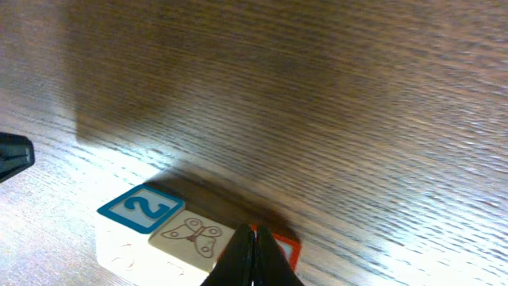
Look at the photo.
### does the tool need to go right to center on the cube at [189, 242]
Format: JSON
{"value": false}

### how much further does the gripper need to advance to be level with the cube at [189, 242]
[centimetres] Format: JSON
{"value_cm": 1.0}

